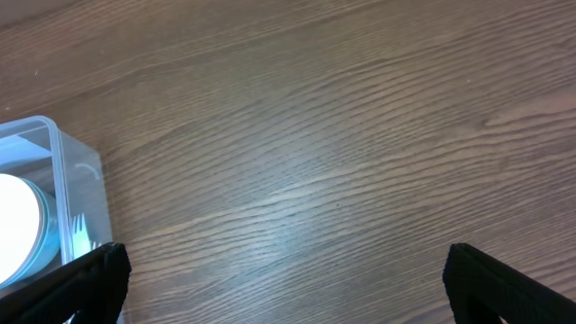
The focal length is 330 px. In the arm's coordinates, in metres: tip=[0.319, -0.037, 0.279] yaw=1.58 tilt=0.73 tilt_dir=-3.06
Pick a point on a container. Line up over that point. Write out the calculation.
Container: pixel (21, 148)
Where the gripper would land: (299, 248)
Gap right in the image ≈ -0.312 m
Gap up in the image ≈ 0.104 m
Image right, in the arm's axes = (cos(yaw), sin(yaw)) = (cos(1.58), sin(1.58)) = (-0.009, 1.000)
Image up, in the arm's axes = (-sin(yaw), cos(yaw)) = (-1.000, -0.009)
Move = gap right × image right + gap up × image up = -0.312 × (-0.009, 1.000) + 0.104 × (-1.000, -0.009) = (-0.101, -0.313) m
Target = tip + move = (0.319, -0.037) + (-0.101, -0.313) = (0.218, -0.350) m
Length of the move = √((-0.101)² + (-0.313)²) = 0.329 m
Lined up before moving (within 0.02 m)? 0.329 ≥ 0.02, so no
